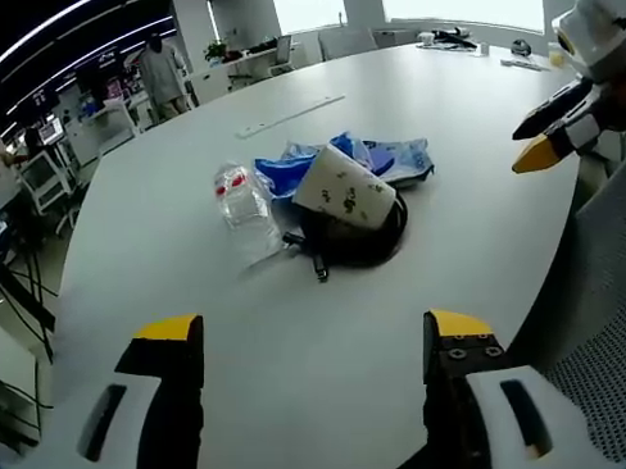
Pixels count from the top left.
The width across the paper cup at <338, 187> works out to 2 inches.
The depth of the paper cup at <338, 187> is 9 inches.
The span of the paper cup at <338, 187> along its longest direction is 3 inches.
